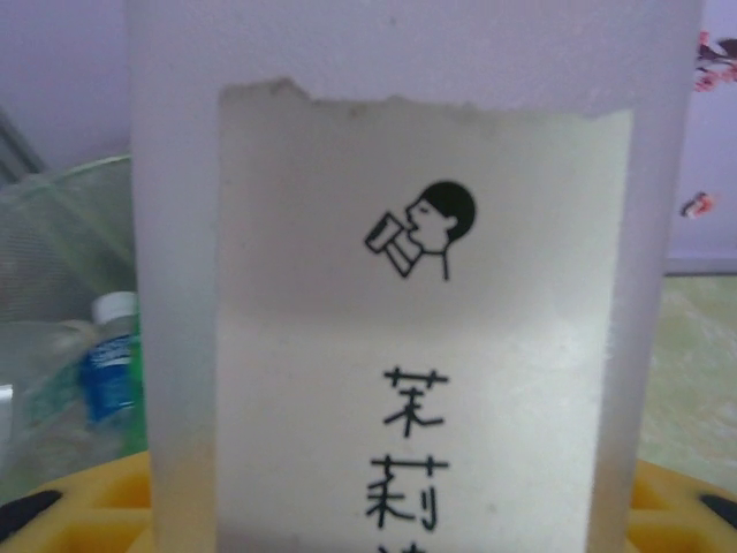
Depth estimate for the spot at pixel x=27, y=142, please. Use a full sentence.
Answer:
The spot at pixel x=27, y=142 sits 0.445 metres from the camera.
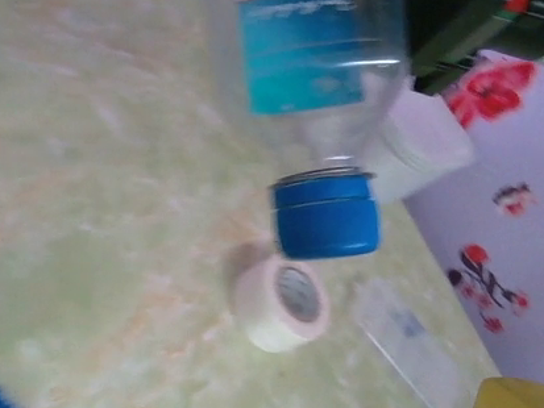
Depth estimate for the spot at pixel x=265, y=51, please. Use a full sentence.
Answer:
The spot at pixel x=265, y=51 sits 0.151 metres from the camera.
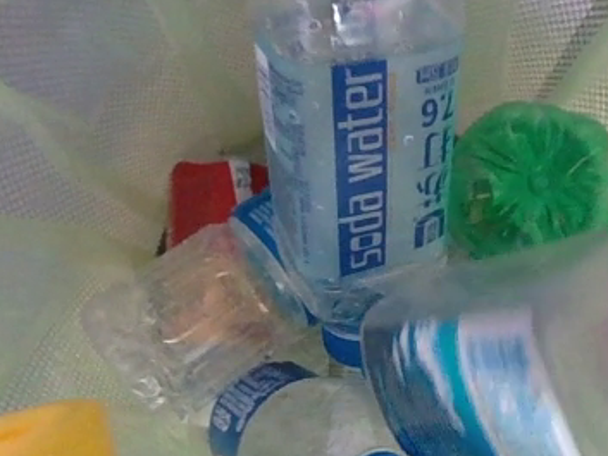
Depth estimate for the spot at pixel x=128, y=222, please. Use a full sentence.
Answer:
The spot at pixel x=128, y=222 sits 0.334 metres from the camera.
